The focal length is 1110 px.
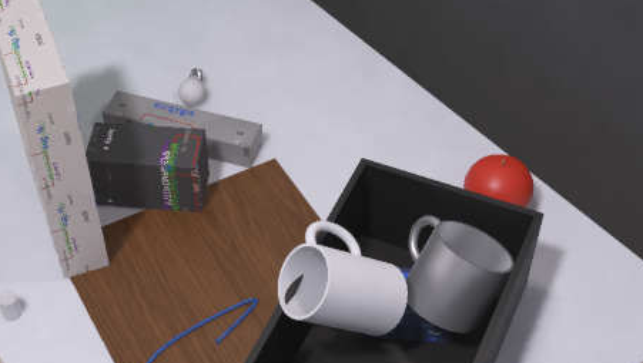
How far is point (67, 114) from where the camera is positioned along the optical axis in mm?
1077

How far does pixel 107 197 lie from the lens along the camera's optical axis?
1.305m

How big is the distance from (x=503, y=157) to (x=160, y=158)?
391mm

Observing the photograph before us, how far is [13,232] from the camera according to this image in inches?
50.83

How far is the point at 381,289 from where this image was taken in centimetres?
107.2

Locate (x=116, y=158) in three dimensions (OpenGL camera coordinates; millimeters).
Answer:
(-235, 27, -1264)

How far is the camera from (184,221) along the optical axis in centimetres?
130.2

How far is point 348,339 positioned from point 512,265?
0.630ft

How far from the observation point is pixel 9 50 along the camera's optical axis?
3.544ft

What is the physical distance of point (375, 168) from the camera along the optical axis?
1.200 metres

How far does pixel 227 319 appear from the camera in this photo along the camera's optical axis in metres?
1.206

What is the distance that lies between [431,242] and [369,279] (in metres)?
0.091

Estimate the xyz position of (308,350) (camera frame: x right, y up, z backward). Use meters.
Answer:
(-0.013, -0.180, -1.176)

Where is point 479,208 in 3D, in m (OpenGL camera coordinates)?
(0.165, -0.029, -1.178)

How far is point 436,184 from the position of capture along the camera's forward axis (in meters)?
1.183
